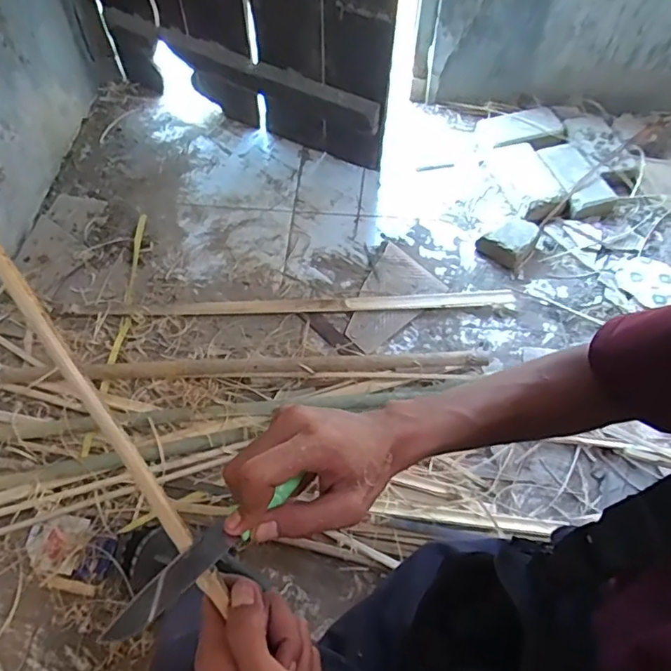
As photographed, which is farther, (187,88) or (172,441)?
(187,88)

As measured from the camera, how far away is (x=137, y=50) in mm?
1566

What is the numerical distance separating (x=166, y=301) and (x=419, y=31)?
1008 millimetres

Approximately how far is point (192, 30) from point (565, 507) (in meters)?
1.383

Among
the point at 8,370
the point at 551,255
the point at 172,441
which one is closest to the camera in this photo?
the point at 172,441

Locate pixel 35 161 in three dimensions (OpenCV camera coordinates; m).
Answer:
(-0.733, -0.426, 1.360)

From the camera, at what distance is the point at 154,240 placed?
1.310 m

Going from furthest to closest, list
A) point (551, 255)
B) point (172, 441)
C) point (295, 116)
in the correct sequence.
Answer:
1. point (295, 116)
2. point (551, 255)
3. point (172, 441)

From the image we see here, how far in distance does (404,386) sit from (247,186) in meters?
0.692

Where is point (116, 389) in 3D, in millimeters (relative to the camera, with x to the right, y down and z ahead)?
(-424, 105, 1077)

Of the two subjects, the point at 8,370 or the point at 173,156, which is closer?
the point at 8,370

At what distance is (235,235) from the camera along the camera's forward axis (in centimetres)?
133.8

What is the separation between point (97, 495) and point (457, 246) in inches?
37.00

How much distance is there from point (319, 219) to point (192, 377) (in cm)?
53.7

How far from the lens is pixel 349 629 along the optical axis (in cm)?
54.5

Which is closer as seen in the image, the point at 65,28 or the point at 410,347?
the point at 410,347

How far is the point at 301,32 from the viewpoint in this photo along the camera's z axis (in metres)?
1.222

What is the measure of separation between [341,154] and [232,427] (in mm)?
837

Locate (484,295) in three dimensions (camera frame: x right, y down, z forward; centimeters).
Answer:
(33.2, -9.0, 123.8)

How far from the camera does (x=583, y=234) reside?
135.1cm

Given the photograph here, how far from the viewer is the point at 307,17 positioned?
1192 millimetres

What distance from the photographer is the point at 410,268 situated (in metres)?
1.285

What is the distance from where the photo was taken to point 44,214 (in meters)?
1.358
